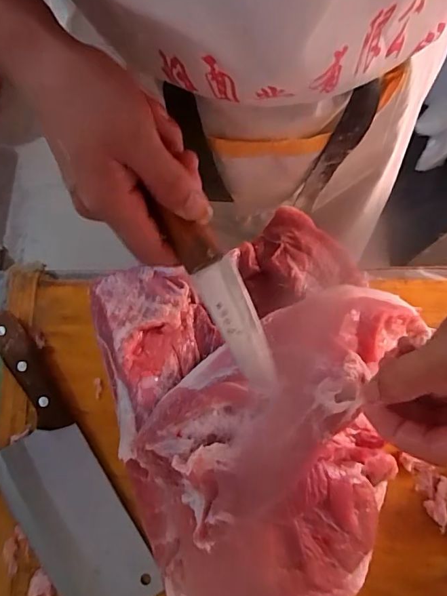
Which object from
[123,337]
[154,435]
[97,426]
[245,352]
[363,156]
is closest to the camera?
[245,352]

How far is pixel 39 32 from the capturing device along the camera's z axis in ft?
0.786

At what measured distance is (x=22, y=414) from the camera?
0.434 m

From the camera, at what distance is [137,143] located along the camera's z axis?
24.4 cm

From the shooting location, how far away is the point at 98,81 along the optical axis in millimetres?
235

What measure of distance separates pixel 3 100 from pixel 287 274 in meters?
1.616

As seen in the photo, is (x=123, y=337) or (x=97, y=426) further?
(x=97, y=426)

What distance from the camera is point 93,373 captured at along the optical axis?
44.3 cm

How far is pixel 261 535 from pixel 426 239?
2.981 ft

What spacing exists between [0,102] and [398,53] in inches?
65.05

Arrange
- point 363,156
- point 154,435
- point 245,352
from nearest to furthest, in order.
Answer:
1. point 245,352
2. point 154,435
3. point 363,156

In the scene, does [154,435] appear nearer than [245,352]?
No

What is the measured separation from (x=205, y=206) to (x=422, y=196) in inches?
36.38

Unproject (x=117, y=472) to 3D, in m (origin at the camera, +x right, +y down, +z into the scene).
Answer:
(-0.105, 0.173, 0.425)

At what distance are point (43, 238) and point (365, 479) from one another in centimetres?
136.2

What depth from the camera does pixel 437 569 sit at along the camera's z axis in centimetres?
41.0

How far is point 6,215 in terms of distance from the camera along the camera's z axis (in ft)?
4.884

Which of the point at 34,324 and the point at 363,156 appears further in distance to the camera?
the point at 363,156

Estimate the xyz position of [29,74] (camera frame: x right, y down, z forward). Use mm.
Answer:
(-109, -125, 245)

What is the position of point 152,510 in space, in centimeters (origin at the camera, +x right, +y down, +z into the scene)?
(-6.0, 18.1, 36.5)

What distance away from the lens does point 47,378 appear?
42.6 centimetres

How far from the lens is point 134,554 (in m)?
0.407
